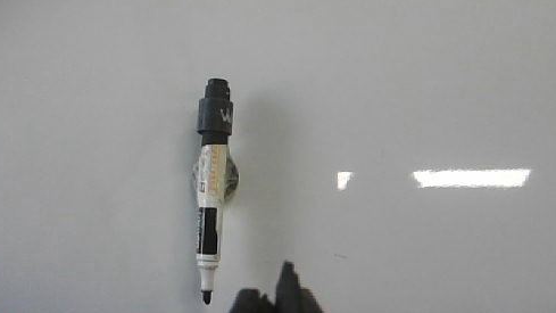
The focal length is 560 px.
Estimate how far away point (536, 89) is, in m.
0.361
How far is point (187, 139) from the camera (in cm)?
37.0
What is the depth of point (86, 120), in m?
0.372
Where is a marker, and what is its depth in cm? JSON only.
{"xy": [214, 107], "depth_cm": 33.9}
